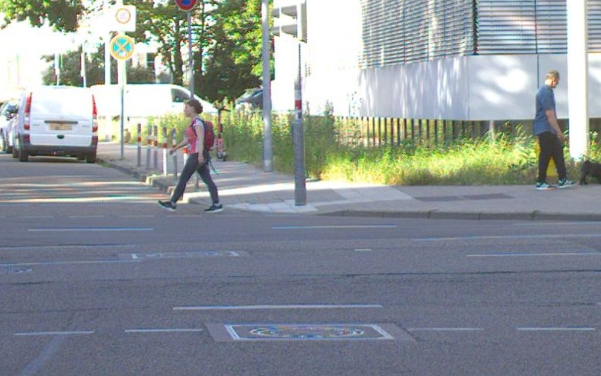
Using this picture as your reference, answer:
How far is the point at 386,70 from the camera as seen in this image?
209ft

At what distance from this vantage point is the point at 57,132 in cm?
6283

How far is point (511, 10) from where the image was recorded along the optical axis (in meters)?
46.9

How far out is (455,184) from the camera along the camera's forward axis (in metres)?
40.3

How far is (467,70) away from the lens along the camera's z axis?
50209 millimetres

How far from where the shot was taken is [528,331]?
16.8 meters

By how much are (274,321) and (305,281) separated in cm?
347

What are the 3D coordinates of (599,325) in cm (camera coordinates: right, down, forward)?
(198, 91, 1740)

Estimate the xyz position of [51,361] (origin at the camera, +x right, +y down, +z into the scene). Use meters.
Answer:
(-1.43, 0.99, 15.16)

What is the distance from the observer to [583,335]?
1674 centimetres

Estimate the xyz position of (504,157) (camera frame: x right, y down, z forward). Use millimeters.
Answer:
(3214, -482, 41152)

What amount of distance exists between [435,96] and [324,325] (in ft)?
126

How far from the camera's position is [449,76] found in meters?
52.7

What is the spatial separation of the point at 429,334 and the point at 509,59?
3038 centimetres

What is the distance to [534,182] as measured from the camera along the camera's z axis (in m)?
40.3
